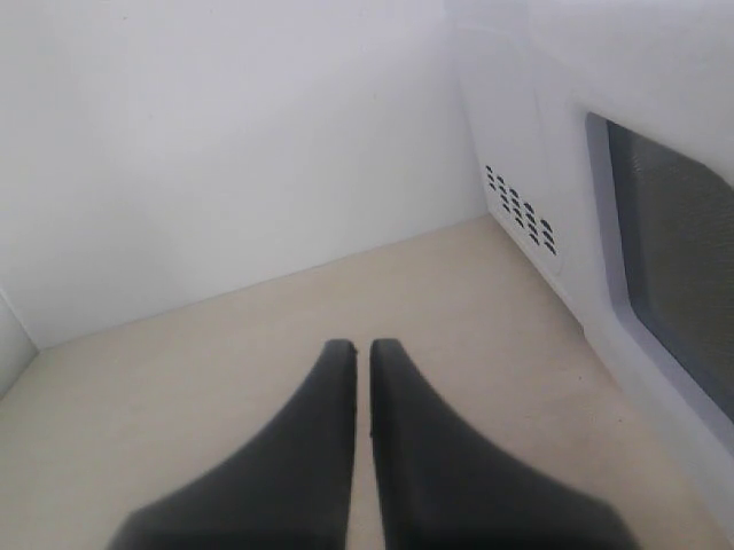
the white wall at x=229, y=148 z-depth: 631 mm
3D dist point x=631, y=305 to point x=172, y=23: 494 mm
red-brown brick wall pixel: red-brown brick wall not visible
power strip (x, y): not in frame
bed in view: false
